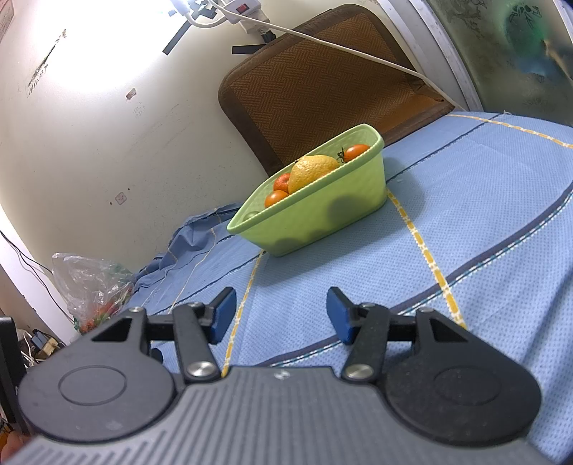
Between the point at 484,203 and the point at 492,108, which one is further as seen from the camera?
the point at 492,108

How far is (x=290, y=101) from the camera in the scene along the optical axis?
47.5 cm

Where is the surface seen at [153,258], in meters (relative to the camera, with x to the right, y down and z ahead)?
(-0.349, 0.079, 0.672)

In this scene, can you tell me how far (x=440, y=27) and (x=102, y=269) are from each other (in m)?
0.950

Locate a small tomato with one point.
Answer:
(355, 152)

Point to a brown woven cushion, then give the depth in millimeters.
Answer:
(322, 85), 460 millimeters

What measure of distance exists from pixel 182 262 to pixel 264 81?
0.424 meters

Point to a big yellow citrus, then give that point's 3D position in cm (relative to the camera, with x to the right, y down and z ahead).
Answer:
(311, 169), at (3.2, -6.1, 26.6)

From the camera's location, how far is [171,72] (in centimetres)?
47.3

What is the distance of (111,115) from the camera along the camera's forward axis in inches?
20.08

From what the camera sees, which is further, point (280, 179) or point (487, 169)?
point (280, 179)

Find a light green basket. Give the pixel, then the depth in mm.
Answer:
(322, 211), 229 mm

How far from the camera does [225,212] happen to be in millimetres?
589

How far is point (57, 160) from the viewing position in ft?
1.816

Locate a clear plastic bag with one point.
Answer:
(92, 285)

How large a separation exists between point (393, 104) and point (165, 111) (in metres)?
0.483

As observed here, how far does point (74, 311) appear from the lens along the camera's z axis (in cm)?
54.4

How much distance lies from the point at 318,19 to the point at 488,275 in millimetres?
531

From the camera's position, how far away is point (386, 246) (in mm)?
182

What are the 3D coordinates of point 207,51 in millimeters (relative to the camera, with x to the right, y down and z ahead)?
(-154, -374, 454)

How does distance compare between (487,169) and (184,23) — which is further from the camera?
(184,23)

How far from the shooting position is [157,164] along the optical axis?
56.3 centimetres
